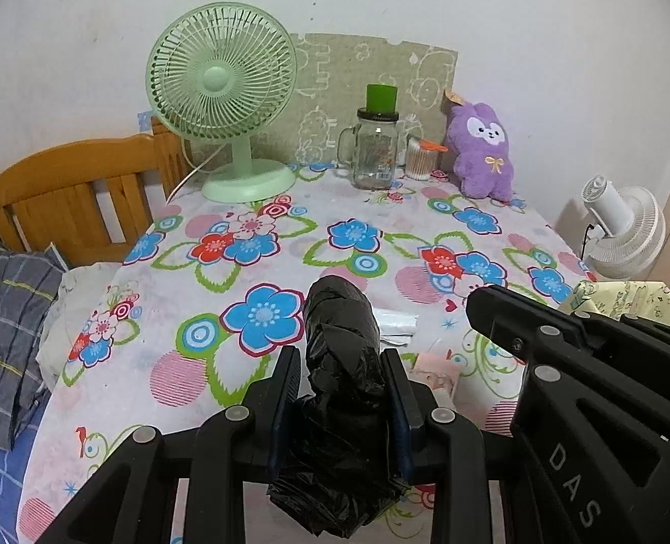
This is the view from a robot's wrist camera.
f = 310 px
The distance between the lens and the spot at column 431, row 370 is 24.5 cm.
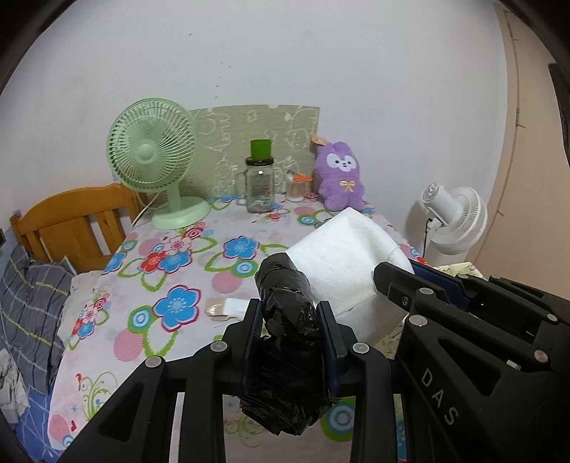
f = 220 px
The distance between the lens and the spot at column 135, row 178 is 37.2 cm.
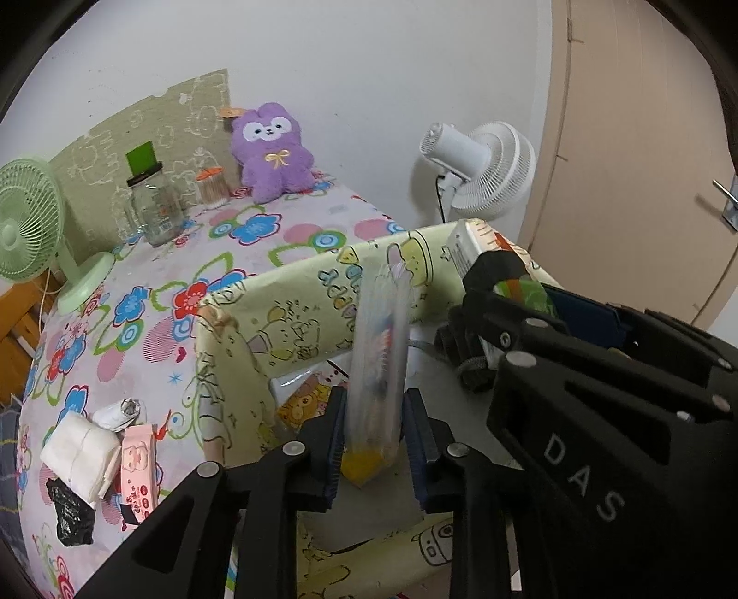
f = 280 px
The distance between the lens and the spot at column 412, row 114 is 59.2 cm.
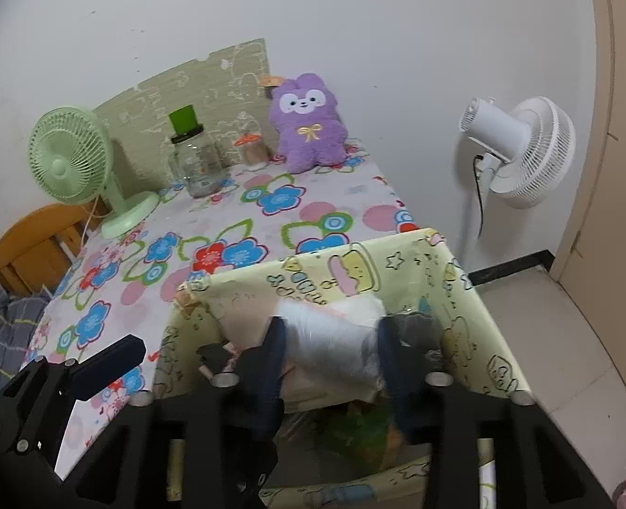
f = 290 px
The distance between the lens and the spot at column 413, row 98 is 59.4 cm.
